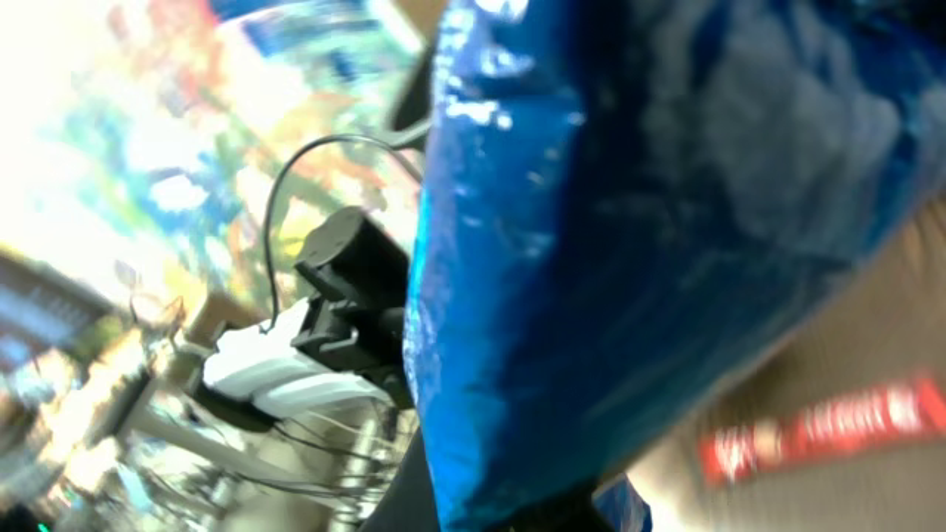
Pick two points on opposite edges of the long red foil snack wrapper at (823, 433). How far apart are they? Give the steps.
Real size: about 3.8 cm
Edge pixels: (817, 403), (829, 457)
Size in the image = sqrt((829 - 817)^2 + (457 - 403)^2) = 55 px
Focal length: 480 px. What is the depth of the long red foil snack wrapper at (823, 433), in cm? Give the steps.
Depth = focal length * real size / size in the image = 480 * 3.8 / 55 = 33.2 cm
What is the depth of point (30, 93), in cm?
101.0
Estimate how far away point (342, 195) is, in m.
1.152
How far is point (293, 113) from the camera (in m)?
0.976
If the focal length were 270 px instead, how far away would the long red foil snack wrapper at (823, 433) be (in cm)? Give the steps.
Depth = focal length * real size / size in the image = 270 * 3.8 / 55 = 18.7 cm
